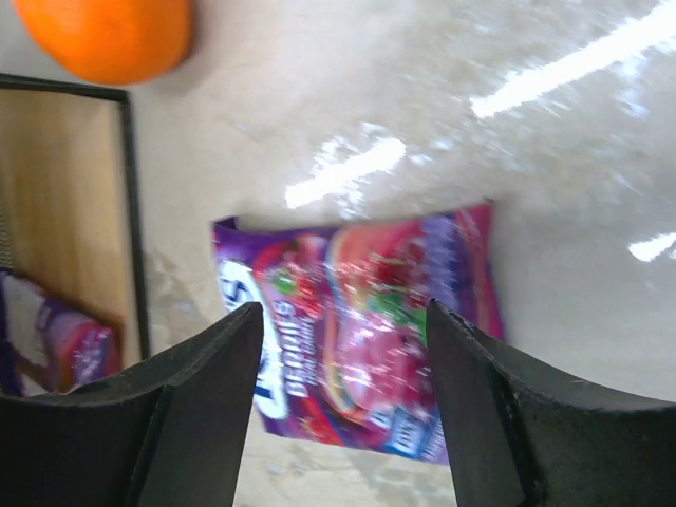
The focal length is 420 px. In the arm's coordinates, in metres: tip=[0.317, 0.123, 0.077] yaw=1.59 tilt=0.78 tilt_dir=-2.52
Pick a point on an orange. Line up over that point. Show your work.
Orange: pixel (109, 41)
Going straight down, the gripper lands at: (382, 283)
Offset right in the picture ~ -0.119 m
Offset up in the picture ~ 0.101 m
Picture right, in the arm's axes = (cos(yaw), sin(yaw)) = (cos(1.59), sin(1.59)) = (-0.019, 1.000)
Picture up, in the arm's axes = (-sin(yaw), cos(yaw)) = (-1.000, -0.019)
Move = offset right * picture right + offset up * picture up = -0.119 * (-0.019, 1.000) + 0.101 * (-1.000, -0.019) = (-0.099, -0.121) m
Target = tip + move = (0.317, 0.123) + (-0.099, -0.121) = (0.218, 0.002) m
Distance to move = sqrt((-0.099)**2 + (-0.121)**2) = 0.156 m
Lined up already (within 0.02 m)? 0.156 >= 0.02, so no
